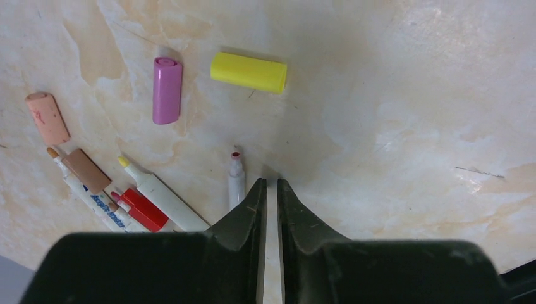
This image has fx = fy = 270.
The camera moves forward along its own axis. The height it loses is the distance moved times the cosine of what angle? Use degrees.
37 degrees.
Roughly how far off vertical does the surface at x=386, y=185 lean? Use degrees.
90 degrees.
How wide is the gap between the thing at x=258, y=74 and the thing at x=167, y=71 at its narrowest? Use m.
0.018 meters.
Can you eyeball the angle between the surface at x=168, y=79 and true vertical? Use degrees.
43 degrees.
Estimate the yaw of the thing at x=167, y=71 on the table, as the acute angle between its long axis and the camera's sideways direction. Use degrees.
78 degrees.
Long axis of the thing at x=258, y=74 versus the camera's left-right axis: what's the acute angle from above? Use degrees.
7 degrees.
